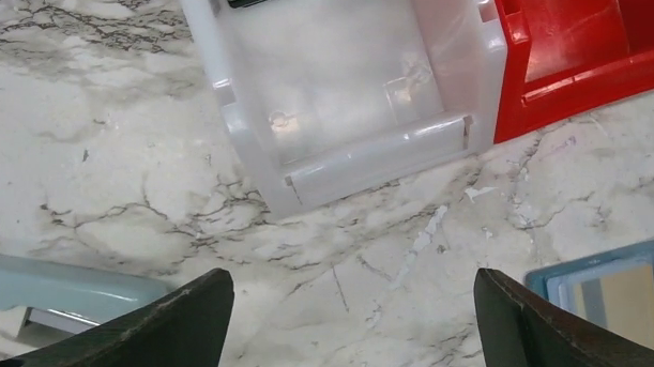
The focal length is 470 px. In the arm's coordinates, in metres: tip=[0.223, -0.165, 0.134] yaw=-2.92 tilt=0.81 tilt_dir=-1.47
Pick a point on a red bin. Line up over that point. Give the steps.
Red bin: pixel (614, 21)
Where the gripper would land: (337, 237)
Gap right in the picture ≈ 0.166 m
Gap up in the picture ≈ 0.128 m
Picture right, in the arm's axes = (cos(yaw), sin(yaw)) = (cos(-2.92), sin(-2.92)) = (-0.976, -0.220)
Picture up, in the arm's axes = (-sin(yaw), cos(yaw)) = (0.220, -0.976)
Move = gap right × picture right + gap up × picture up = 0.166 × (-0.976, -0.220) + 0.128 × (0.220, -0.976) = (-0.134, -0.161) m
New position = tip + move = (0.223, -0.165) + (-0.134, -0.161) = (0.089, -0.326) m
Length of the move = √((-0.134)² + (-0.161)²) = 0.209 m
Lined up before the move (within 0.02 m)? 0.209 ≥ 0.02, so no
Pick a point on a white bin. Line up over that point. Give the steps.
White bin: pixel (355, 65)
Where the gripper would land: (337, 237)
Gap right in the picture ≈ 0.012 m
Gap up in the picture ≈ 0.098 m
Picture right, in the arm's axes = (cos(yaw), sin(yaw)) = (cos(-2.92), sin(-2.92)) = (-0.976, -0.220)
Picture up, in the arm's axes = (-sin(yaw), cos(yaw)) = (0.220, -0.976)
Move = gap right × picture right + gap up × picture up = 0.012 × (-0.976, -0.220) + 0.098 × (0.220, -0.976) = (0.010, -0.098) m
New position = tip + move = (0.223, -0.165) + (0.010, -0.098) = (0.233, -0.263) m
Length of the move = √(0.010² + (-0.098)²) = 0.099 m
Lined up before the move (within 0.02 m)? 0.099 ≥ 0.02, so no
